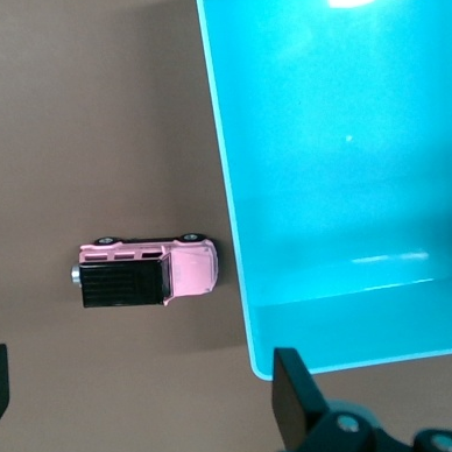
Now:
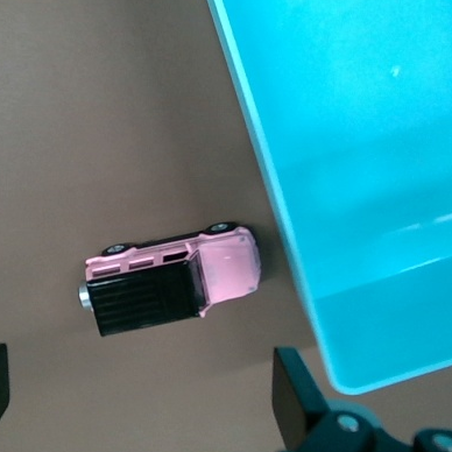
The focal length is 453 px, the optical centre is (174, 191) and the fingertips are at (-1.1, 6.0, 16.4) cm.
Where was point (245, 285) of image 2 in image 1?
[203, 286]
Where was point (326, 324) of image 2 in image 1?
[258, 326]
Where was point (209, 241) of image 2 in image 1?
[180, 247]
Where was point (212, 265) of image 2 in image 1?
[180, 266]
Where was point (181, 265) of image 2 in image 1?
[155, 262]
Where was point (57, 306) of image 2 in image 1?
[51, 278]
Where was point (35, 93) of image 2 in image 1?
[61, 108]
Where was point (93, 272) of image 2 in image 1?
[86, 256]
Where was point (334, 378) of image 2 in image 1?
[256, 366]
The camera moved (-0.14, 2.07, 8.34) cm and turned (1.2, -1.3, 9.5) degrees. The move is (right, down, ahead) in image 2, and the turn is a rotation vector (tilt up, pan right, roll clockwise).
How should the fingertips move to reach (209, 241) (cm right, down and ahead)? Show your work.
In image 1: (180, 247)
Lens distortion: small
With the camera's turn undone = (180, 247) rotated by (-1.2, 1.3, -9.5) degrees = (200, 254)
Shift in y = 254 - 241 = 13 px
Pixels from centre = 254 - 191 = 63 px
Depth = (focal length · move down - pixels from centre · move ahead) / shift = (453 · 2.07 - 63 · 8.34) / 13 = (937.71 - 525.42) / 13 = 412.29 / 13 = 31.7 cm
Right of the camera = (x - centre x) · depth / focal length = (209 - 174) · 31.7 / 453 = 2.4 cm
Down from the camera = (y - centre y) · depth / focal length = (241 - 191) · 31.7 / 453 = 3.5 cm
From the fingertips = (right, down, depth) - fingertips = (2.4, 3.5, 31.7) - (-1.1, 6.0, 16.4) = (3.5, -2.5, 15.3) cm
Would the fingertips close on that exact spot? no
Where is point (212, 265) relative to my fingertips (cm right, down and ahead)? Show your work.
In image 1: (180, 266)
Lens distortion: small
With the camera's turn undone = (180, 266) rotated by (-1.2, 1.3, -9.5) degrees = (203, 273)
Shift in x = 203 - 212 = -9 px, too small to triangulate
Depth by eye ≈ 31.8 cm
Right of the camera = (x - centre x) · depth / focal length = (212 - 174) · 31.8 / 453 = 2.7 cm
Down from the camera = (y - centre y) · depth / focal length = (265 - 191) · 31.8 / 453 = 5.2 cm
From the fingertips = (right, down, depth) - fingertips = (2.7, 5.2, 31.8) - (-1.1, 6.0, 16.4) = (3.8, -0.8, 15.4) cm
Would the fingertips close on that exact spot? no
